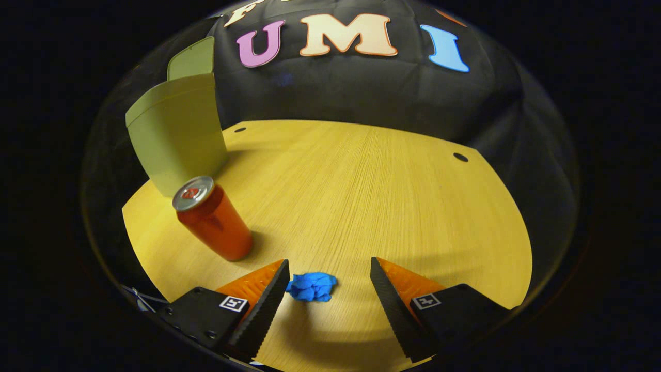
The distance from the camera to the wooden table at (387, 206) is 271 mm.
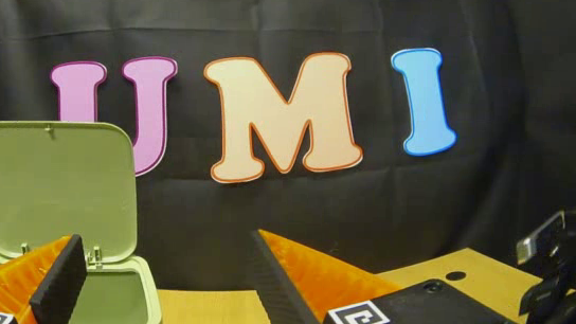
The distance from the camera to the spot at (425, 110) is 806 mm.
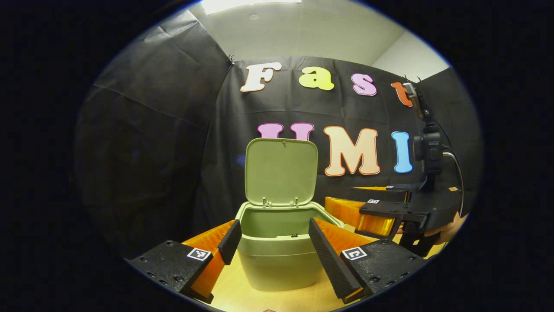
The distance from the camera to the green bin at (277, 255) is 185 mm.
